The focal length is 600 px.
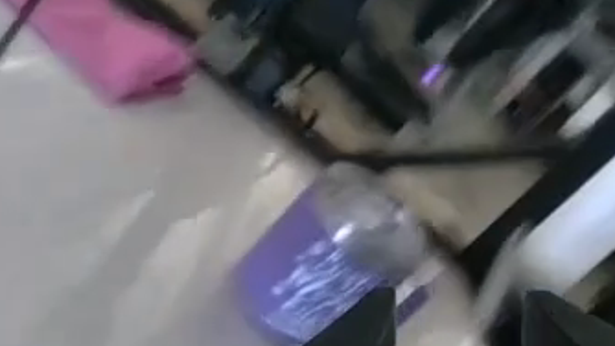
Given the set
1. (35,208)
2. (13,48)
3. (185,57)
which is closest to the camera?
(35,208)

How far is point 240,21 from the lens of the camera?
72.3cm

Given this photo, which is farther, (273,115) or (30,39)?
(273,115)

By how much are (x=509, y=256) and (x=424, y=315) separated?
0.194 metres

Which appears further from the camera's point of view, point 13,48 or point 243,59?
point 243,59

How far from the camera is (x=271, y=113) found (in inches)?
29.88

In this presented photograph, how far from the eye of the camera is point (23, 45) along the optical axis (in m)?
0.527

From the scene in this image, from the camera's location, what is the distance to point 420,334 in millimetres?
583

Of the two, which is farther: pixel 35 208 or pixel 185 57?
pixel 185 57

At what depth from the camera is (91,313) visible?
356 mm

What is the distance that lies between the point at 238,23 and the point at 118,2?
4.97 inches

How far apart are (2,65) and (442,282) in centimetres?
50.2

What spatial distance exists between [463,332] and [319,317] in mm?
282

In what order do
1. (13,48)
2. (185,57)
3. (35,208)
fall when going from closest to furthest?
1. (35,208)
2. (13,48)
3. (185,57)

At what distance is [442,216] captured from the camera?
81.5 centimetres

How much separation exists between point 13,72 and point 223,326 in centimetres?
25.0

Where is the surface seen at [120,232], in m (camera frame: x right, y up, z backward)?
(-0.123, -0.041, -0.427)

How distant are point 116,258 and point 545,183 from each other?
0.535 meters

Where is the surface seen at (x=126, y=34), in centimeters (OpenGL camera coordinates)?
(-17.1, 13.4, -62.3)

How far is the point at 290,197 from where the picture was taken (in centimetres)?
64.2

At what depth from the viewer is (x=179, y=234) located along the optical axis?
0.468m

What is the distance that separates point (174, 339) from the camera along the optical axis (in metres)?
0.379

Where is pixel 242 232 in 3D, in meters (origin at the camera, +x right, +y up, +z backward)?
(-0.054, -0.052, -0.529)
